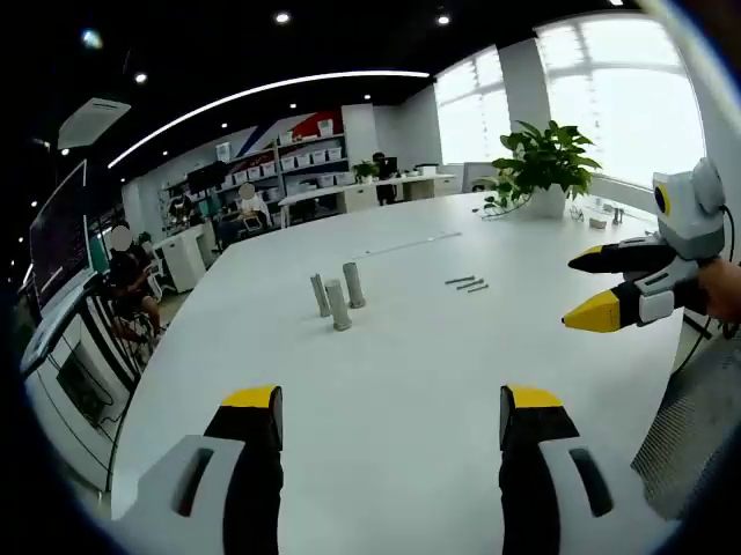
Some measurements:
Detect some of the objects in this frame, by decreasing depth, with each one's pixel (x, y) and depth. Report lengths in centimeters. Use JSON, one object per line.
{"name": "white storage bin", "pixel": [325, 180], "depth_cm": 487.9}
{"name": "white storage bin", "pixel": [318, 156], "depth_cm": 464.2}
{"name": "white storage bin", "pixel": [301, 160], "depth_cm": 453.0}
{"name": "white storage bin", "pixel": [325, 127], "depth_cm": 446.9}
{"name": "white storage bin", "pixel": [287, 162], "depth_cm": 444.7}
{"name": "white storage bin", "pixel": [268, 169], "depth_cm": 439.5}
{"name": "black monitor", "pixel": [388, 167], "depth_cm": 354.8}
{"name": "green potted plant", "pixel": [365, 171], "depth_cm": 324.1}
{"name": "white desk", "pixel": [357, 197], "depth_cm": 287.1}
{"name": "black monitor", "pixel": [213, 175], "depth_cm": 286.4}
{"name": "green potted plant", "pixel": [548, 167], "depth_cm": 59.3}
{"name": "gray metal cylinder", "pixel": [350, 269], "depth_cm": 33.4}
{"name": "gray metal cylinder", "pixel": [316, 281], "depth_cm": 32.5}
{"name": "gray metal cylinder", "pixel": [342, 320], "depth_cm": 30.6}
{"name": "white desk", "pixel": [391, 420], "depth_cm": 18.4}

